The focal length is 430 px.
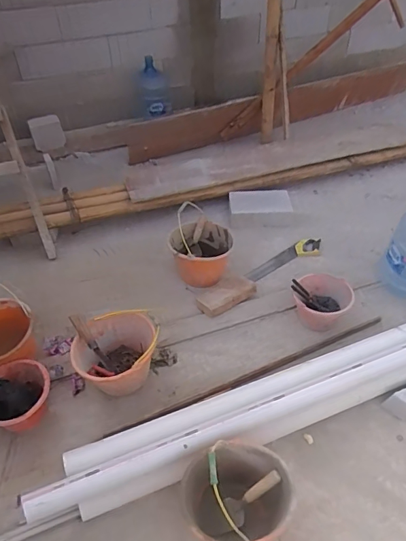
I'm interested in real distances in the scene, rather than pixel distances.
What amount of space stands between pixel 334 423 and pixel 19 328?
147.5 cm

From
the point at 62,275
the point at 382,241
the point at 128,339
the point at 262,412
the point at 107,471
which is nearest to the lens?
the point at 107,471

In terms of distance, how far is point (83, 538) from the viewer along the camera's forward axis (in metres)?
1.379

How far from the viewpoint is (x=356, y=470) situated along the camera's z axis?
4.941 feet

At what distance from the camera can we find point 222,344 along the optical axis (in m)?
1.980

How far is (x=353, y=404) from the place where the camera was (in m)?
1.612

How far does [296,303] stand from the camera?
6.611 feet

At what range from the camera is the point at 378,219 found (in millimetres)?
2572

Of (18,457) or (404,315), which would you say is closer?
(18,457)

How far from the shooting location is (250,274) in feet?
7.797

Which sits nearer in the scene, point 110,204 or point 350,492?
point 350,492

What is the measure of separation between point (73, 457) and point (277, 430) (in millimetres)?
713

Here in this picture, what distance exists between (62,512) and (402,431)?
4.096 feet

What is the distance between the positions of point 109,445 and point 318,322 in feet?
3.513

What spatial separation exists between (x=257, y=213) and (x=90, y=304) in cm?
113.9

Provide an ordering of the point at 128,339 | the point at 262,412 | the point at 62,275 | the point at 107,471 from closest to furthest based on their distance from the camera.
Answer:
1. the point at 107,471
2. the point at 262,412
3. the point at 128,339
4. the point at 62,275

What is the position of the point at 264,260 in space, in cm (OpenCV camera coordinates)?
(35.2, -5.6, 243.7)

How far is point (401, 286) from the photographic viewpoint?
6.683 ft

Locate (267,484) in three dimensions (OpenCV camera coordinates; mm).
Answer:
(198, 658, 1307)

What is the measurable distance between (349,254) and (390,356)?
86.6 centimetres

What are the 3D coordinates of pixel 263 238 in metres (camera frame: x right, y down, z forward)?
(0.357, -0.191, 2.532)

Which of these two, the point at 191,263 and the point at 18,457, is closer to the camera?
the point at 18,457

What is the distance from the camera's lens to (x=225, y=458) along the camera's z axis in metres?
1.358
